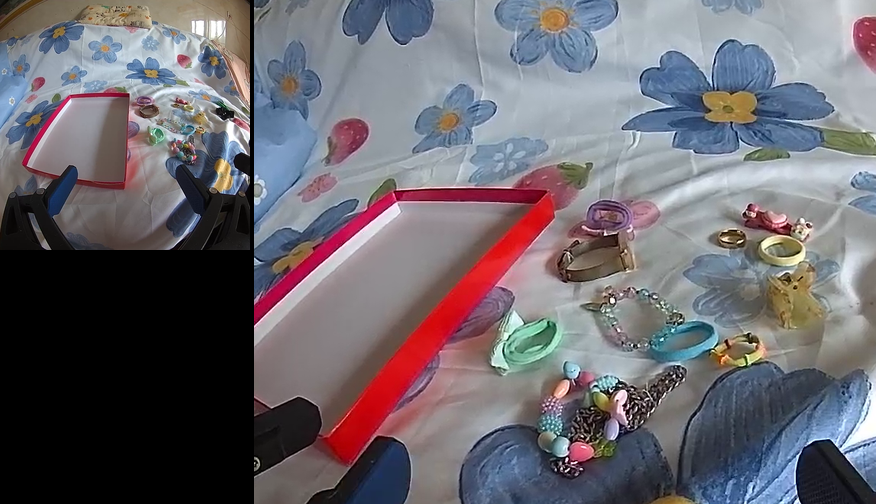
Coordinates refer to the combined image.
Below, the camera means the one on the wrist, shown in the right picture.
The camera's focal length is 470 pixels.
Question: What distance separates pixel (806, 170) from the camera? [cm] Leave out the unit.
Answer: 43.4

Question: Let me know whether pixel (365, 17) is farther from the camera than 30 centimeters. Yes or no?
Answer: yes

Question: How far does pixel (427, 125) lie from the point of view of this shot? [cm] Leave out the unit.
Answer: 74.6

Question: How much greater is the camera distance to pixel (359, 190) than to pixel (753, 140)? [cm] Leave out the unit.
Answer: 16.2

